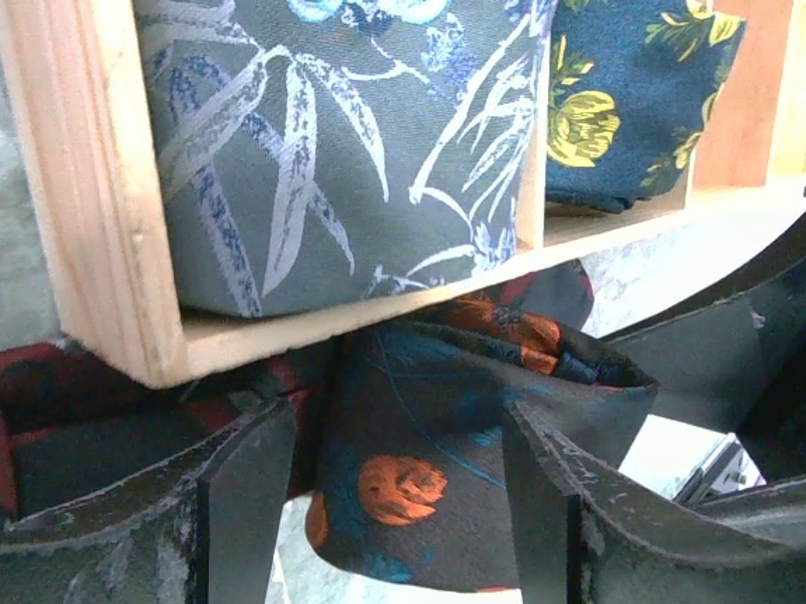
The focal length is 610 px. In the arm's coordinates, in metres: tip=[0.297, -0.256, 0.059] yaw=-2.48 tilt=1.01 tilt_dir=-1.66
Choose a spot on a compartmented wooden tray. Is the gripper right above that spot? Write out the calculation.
Compartmented wooden tray: pixel (65, 38)
Spot straight below the gripper: (366, 401)
Error right in the image ≈ -0.065 m
Error up in the image ≈ 0.073 m
Image right, in the arm's axes = (cos(yaw), sin(yaw)) = (cos(-2.48), sin(-2.48)) = (-0.789, -0.614)
Image up, in the arm's axes = (-sin(yaw), cos(yaw)) = (0.614, -0.789)
Move = error right × image right + error up × image up = -0.065 × (-0.789, -0.614) + 0.073 × (0.614, -0.789) = (0.096, -0.018) m
New position = tip + move = (0.297, -0.256) + (0.096, -0.018) = (0.393, -0.274) m
Distance to move = √(0.096² + (-0.018)²) = 0.098 m
Lined up (within 0.02 m)? 0.098 ≥ 0.02, so no
